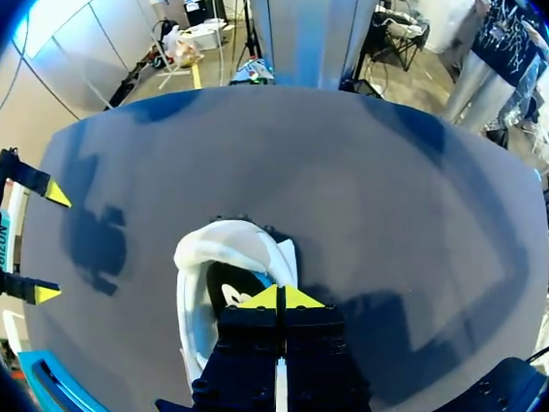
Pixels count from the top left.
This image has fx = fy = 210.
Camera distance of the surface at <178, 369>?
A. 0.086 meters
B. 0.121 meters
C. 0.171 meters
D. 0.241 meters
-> C
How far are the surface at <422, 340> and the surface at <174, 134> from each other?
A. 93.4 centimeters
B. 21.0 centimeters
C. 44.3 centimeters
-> C
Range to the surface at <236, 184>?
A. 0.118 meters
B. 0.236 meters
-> B
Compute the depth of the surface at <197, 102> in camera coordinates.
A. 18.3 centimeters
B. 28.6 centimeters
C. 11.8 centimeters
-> B
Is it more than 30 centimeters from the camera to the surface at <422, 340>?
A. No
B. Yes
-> A
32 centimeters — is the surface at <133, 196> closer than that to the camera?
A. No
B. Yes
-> B
